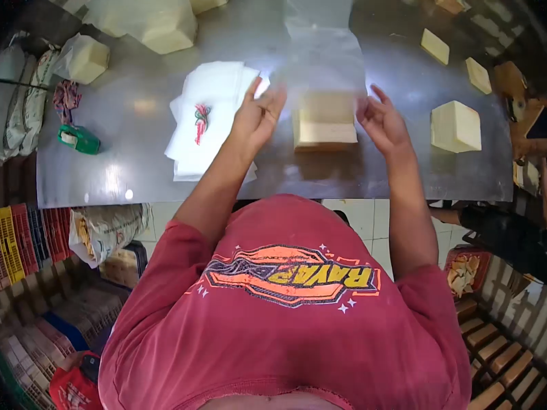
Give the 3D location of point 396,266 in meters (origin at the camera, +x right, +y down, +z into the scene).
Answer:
(0.220, 0.109, 0.318)

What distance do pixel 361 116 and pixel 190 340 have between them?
428mm

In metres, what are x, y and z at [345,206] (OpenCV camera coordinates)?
(0.453, 0.006, 1.274)

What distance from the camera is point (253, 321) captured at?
157mm

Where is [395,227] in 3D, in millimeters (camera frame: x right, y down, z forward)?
(215, 38, 325)

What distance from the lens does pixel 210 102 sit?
1.550 feet

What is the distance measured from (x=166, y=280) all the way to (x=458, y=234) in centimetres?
189.9

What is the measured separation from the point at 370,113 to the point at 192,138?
413 mm

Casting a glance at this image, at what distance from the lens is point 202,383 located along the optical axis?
10.6 cm

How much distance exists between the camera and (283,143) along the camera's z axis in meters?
0.475

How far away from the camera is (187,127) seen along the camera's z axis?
0.481 metres

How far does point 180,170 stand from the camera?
1.600ft

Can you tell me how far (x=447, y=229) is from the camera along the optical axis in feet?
4.072

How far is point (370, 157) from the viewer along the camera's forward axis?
49.0 centimetres

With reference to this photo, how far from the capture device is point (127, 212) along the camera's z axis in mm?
1083

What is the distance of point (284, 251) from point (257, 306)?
92 mm
